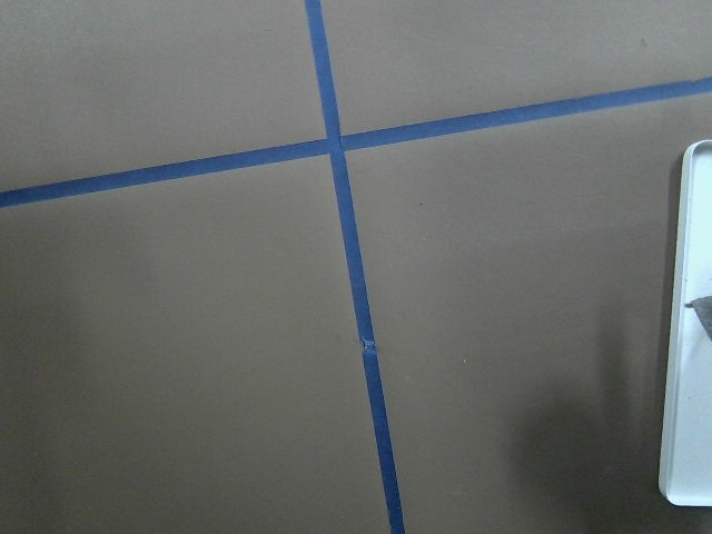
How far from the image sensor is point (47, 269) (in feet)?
1.13

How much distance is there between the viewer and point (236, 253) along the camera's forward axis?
0.34 metres

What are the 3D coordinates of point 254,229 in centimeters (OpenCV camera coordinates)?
(-6.7, -2.6, 34.0)

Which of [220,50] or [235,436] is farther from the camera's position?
[235,436]

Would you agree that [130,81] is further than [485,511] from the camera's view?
No

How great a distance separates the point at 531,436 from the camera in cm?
35.1

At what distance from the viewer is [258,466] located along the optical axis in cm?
35.4

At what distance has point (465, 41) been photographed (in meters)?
0.33

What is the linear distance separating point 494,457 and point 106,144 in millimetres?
332

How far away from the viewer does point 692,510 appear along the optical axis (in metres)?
0.35

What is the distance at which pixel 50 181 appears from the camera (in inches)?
13.32

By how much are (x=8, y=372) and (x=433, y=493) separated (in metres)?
0.30

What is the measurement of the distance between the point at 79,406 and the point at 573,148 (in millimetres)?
371

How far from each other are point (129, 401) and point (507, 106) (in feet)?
1.04

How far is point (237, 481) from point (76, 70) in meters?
0.29

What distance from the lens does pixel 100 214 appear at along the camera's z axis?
1.115ft

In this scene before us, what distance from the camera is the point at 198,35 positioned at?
1.080 ft

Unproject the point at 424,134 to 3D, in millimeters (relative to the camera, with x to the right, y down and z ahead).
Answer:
(44, -88, 334)

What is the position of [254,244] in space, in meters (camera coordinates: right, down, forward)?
(-0.067, -0.017, 0.341)

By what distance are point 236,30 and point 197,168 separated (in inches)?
3.57
